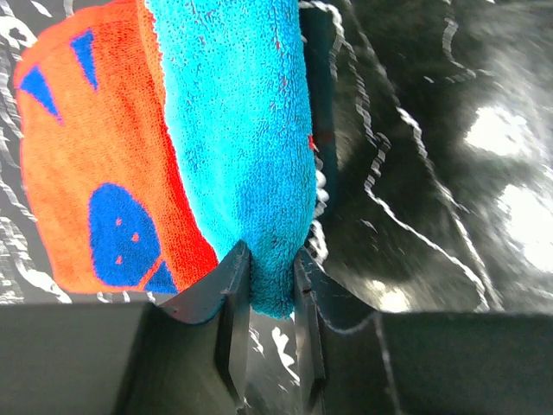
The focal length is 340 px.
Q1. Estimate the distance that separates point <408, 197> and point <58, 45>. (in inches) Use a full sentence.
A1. Taking depth into account, point <408, 197> and point <58, 45> are 7.0 inches apart.

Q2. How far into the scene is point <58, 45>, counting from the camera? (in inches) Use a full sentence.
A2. The z-distance from the camera to point <58, 45> is 6.4 inches.

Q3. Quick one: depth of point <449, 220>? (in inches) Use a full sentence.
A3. From the lens, point <449, 220> is about 5.1 inches away.

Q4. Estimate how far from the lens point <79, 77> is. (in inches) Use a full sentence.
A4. The distance between the camera and point <79, 77> comes out to 6.3 inches.

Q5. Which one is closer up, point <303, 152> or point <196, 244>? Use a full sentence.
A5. Checking point <303, 152> against point <196, 244>, the one with less depth is point <303, 152>.

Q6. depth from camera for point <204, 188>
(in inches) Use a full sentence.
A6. Seen from the camera, point <204, 188> lies at a depth of 5.4 inches.

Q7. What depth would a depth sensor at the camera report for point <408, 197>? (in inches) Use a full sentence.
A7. From where the picture was taken, point <408, 197> is about 5.2 inches away.

